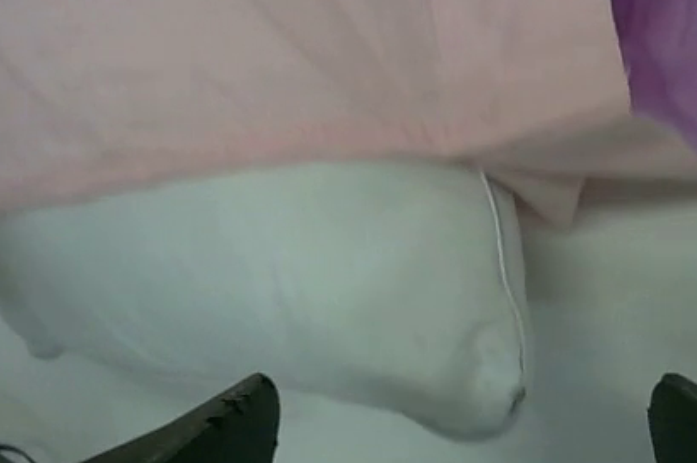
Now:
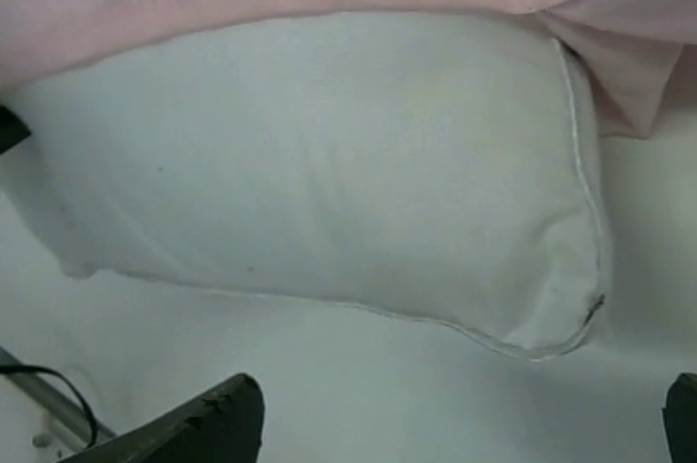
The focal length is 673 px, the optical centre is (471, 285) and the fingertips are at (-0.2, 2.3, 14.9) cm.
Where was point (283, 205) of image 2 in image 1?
[253, 315]
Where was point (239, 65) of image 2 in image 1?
[219, 204]
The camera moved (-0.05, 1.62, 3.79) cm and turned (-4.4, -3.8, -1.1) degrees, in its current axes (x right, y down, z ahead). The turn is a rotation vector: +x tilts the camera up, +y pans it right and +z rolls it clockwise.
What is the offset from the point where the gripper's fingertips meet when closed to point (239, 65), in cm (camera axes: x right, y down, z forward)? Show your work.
In image 1: (219, 204)
Lens distortion: small
Without the rotation = (219, 204) rotated by (4.4, 3.8, 1.1) degrees = (268, 149)
Parallax in y = 149 − 65 = 84 px
Pixels from centre = 149 − 285 = -136 px
Depth = (focal length × move down − pixels from centre × move ahead) ÷ parallax = (673 × 1.62 − (-136) × 3.79) ÷ 84 = (1090.26 − (-515.44)) ÷ 84 = 1605.7 ÷ 84 = 19.1 cm
Right of the camera = (x − centre x) × depth ÷ focal length = (239 − 471) × 19.1 ÷ 673 = -6.6 cm
Down from the camera = (y − centre y) × depth ÷ focal length = (65 − 285) × 19.1 ÷ 673 = -6.2 cm
From the fingertips = (right, down, depth) − fingertips = (-6.6, -6.2, 19.1) − (-0.2, 2.3, 14.9) = (-6.4, -8.5, 4.2) cm
Would the fingertips close on that exact spot? no
